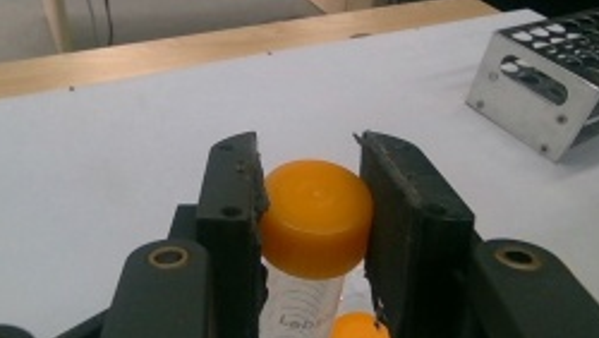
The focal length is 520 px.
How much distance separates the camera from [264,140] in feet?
1.38

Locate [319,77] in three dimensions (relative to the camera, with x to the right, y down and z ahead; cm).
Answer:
(1.9, -8.8, 50.9)

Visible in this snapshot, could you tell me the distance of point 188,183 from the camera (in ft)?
1.21

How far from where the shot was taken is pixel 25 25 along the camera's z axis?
1.93 metres

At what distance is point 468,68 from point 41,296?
1.526ft

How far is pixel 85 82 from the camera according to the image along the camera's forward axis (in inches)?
19.18

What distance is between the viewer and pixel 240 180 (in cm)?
9.0

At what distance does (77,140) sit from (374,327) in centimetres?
31.5

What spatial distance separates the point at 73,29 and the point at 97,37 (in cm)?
9.8

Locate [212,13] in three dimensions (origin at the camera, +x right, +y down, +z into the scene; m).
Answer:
(-0.380, -0.672, 2.222)

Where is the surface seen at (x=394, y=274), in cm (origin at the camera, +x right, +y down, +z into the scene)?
(1.6, 1.8, 8.9)

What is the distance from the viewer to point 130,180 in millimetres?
364

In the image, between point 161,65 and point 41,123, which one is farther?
point 161,65

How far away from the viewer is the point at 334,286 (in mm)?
104

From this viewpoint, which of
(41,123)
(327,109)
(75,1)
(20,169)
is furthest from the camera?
(75,1)

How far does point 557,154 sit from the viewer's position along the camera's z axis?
1.465 feet

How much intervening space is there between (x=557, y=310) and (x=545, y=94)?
423 mm

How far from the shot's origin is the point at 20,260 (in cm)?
29.8

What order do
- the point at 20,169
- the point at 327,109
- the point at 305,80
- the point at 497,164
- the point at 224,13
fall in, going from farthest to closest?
the point at 224,13 > the point at 305,80 > the point at 327,109 > the point at 497,164 > the point at 20,169

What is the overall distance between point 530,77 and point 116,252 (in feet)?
1.21

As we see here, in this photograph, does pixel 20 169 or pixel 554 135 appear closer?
pixel 20 169

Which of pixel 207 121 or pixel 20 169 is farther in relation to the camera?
pixel 207 121

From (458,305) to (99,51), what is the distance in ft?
1.75
